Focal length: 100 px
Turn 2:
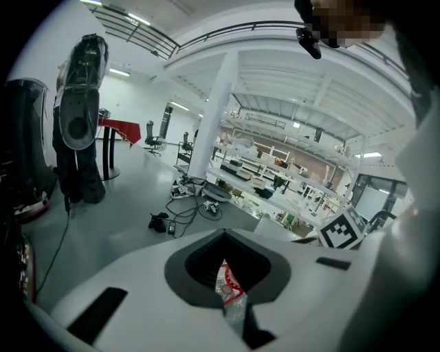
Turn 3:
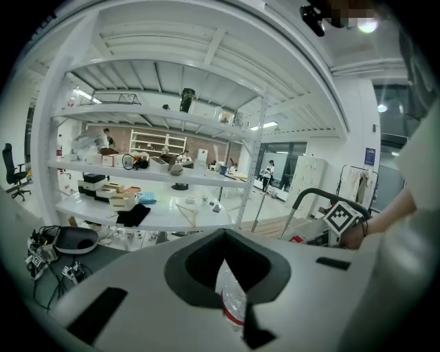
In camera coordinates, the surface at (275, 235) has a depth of 5.2ft.
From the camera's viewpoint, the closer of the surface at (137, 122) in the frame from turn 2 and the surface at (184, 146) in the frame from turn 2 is the surface at (137, 122) in the frame from turn 2.
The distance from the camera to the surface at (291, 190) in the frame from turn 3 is 10.3ft.
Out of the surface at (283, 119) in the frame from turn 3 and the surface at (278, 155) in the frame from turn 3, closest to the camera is the surface at (283, 119) in the frame from turn 3.
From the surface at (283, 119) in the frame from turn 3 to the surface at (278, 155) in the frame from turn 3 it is 6.5ft.
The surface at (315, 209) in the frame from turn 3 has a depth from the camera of 8.5ft.
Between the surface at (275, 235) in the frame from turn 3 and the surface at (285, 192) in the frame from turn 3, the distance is 9.6ft.
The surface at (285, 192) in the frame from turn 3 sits 12.9ft from the camera.
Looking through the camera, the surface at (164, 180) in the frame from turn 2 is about 4.8ft away.
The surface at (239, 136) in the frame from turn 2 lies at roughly 5.0ft from the camera.
